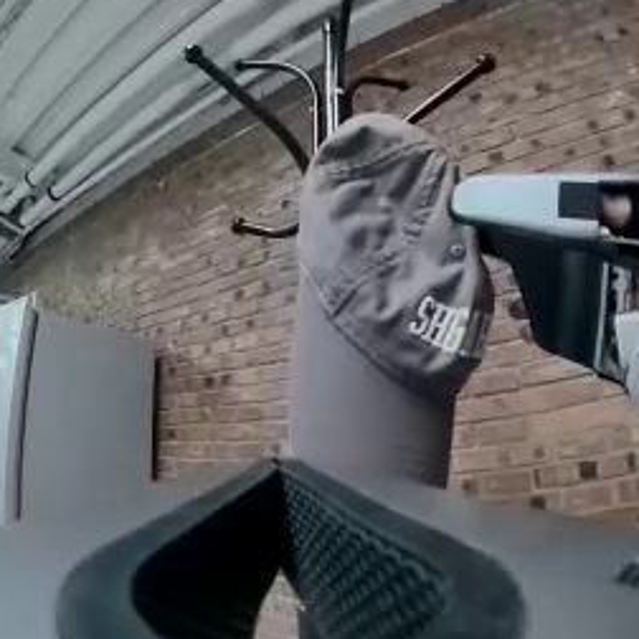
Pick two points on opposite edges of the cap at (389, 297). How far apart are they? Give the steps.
True size ≈ 11.1 cm
Edges: (300, 292), (492, 304)
Apparent size = √((492 - 300)² + (304 - 292)²) = 192 px
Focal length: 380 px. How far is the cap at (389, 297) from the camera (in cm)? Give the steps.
Depth = focal length × true size / apparent size = 380 × 11.1 / 192 = 22.0 cm
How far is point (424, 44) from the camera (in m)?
1.294
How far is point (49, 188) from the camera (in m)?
2.169
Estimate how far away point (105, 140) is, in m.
1.885
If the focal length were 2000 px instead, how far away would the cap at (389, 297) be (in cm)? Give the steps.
Depth = focal length × true size / apparent size = 2000 × 11.1 / 192 = 115.6 cm
